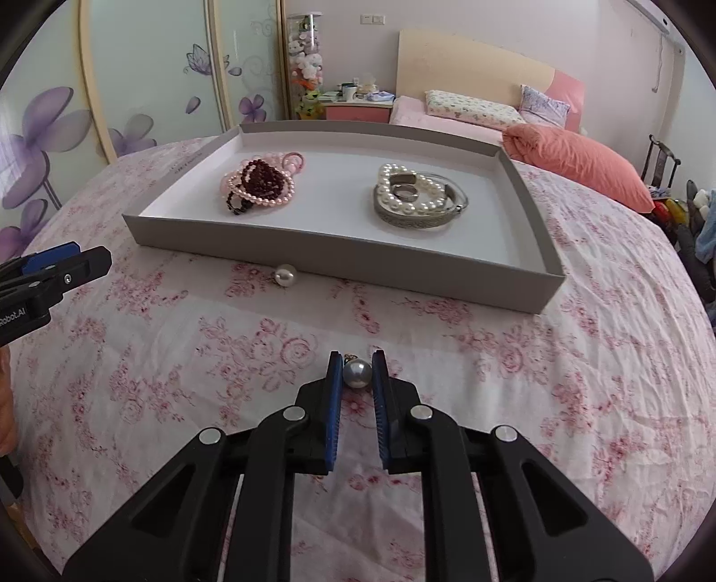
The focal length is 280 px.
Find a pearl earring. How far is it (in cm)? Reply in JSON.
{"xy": [357, 374], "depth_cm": 11.7}
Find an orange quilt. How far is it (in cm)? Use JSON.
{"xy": [577, 166], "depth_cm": 71.3}
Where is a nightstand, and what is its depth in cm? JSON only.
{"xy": [358, 108], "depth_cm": 154.2}
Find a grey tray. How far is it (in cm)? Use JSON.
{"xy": [340, 251], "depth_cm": 14.2}
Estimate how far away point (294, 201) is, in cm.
21.7
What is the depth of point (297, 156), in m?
0.246
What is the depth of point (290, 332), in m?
0.140
